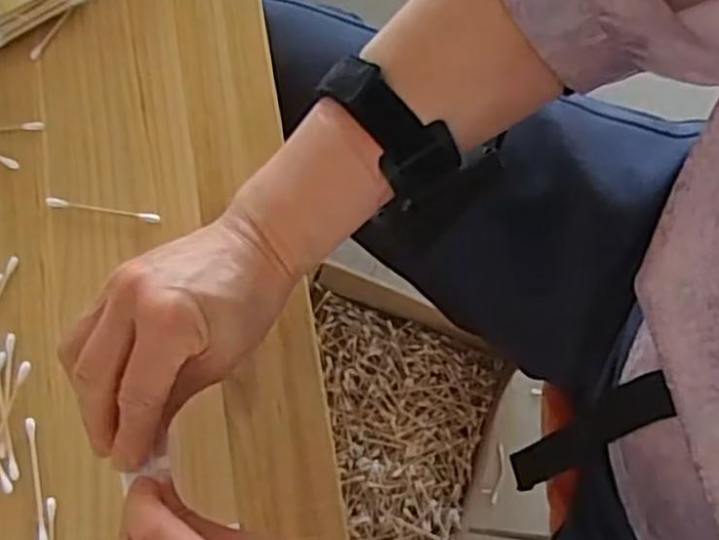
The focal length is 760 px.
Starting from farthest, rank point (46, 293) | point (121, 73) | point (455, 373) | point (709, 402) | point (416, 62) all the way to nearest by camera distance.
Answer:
point (455, 373)
point (121, 73)
point (46, 293)
point (416, 62)
point (709, 402)

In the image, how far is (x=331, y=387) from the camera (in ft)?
2.987

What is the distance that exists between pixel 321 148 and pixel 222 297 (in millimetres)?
83

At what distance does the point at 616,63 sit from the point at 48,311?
1.093ft

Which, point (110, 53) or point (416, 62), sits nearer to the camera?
point (416, 62)

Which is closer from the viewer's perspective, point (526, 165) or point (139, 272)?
point (139, 272)

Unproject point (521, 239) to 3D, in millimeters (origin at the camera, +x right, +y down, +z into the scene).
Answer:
(94, -17, 452)

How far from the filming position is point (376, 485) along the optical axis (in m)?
0.876

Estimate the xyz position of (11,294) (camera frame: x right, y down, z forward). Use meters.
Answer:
(-0.210, 0.015, 0.442)

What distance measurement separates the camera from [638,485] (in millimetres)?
370

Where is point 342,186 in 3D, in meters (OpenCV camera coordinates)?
(-0.008, -0.038, 0.351)

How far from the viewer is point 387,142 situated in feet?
1.148

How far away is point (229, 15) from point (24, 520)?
13.78 inches

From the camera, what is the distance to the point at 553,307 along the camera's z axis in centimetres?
45.4

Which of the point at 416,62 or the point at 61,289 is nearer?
the point at 416,62

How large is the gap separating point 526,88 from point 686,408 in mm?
152

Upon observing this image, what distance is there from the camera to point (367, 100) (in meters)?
0.344

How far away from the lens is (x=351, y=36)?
527 millimetres

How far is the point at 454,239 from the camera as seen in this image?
0.460 meters

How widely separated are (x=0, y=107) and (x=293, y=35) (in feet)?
0.661

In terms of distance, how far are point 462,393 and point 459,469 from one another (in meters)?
0.091

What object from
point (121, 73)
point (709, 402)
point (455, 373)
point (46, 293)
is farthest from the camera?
point (455, 373)

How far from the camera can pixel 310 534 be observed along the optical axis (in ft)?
1.385
